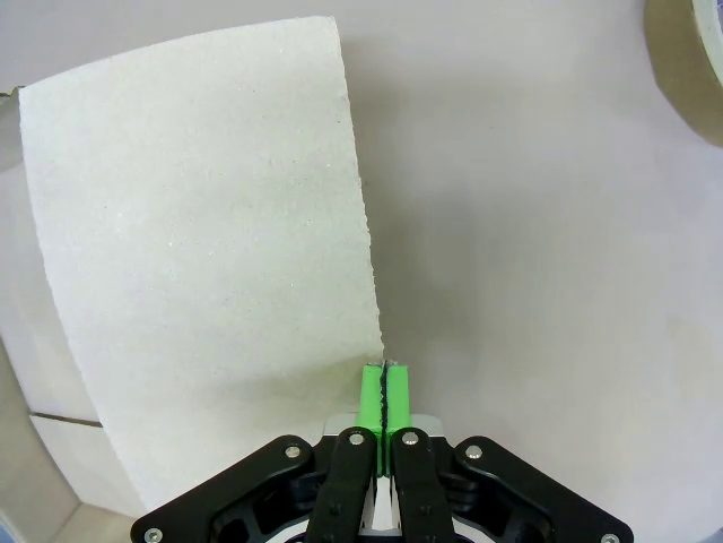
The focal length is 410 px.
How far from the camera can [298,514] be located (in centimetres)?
9.9

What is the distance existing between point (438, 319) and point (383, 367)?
0.281ft

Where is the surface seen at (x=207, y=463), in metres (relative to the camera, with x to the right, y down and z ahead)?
(-0.066, 0.077, 0.152)

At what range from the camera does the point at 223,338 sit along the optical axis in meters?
0.14

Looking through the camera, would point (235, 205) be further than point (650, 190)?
No

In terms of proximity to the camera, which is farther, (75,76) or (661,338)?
(661,338)

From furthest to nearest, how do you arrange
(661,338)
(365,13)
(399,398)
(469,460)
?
(661,338) > (365,13) > (399,398) > (469,460)

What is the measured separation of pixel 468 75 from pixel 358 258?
11.4cm

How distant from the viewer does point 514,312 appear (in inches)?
8.23

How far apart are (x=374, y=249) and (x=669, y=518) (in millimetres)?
359

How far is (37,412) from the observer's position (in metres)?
0.29

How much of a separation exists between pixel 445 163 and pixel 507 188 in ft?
0.11

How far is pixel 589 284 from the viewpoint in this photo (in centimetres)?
20.0

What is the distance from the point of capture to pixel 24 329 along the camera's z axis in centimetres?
25.7

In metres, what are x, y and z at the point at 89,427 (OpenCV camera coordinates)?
(-0.231, 0.124, 0.276)

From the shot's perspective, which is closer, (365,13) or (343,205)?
(343,205)

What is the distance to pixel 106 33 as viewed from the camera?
0.18 metres

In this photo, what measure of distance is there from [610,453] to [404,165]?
0.23m

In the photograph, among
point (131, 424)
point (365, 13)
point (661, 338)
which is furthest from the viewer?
point (661, 338)

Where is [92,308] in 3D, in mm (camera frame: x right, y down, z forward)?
(-100, 10, 127)

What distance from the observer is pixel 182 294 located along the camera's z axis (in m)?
0.13

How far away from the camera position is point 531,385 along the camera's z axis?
220 mm

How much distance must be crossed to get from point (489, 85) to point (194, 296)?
162 millimetres
